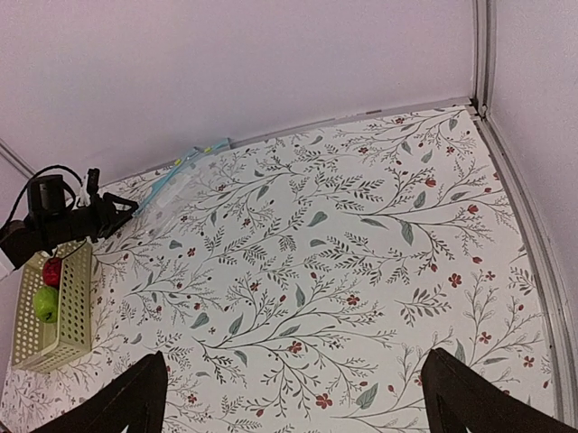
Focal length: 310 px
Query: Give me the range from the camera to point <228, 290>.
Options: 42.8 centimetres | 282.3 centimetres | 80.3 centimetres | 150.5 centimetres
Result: 42.8 centimetres
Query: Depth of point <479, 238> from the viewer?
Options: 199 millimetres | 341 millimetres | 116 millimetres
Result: 341 millimetres
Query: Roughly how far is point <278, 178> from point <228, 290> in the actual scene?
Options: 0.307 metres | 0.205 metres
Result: 0.205 metres
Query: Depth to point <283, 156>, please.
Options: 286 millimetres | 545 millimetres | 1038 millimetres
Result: 545 millimetres
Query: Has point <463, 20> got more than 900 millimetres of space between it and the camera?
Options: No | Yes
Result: No
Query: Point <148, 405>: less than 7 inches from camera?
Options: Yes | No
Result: Yes
